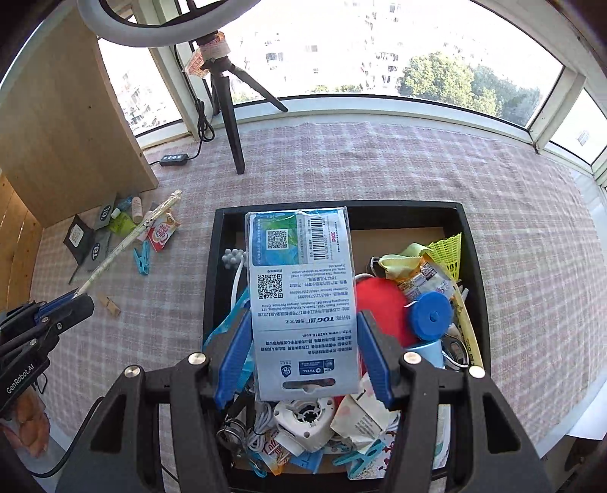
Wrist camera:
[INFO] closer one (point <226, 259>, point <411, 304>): Point <411, 304>.
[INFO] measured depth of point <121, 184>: 32.3cm.
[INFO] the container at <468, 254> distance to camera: 22.7cm.
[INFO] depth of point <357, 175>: 32.7cm.
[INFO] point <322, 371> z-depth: 10.6cm.
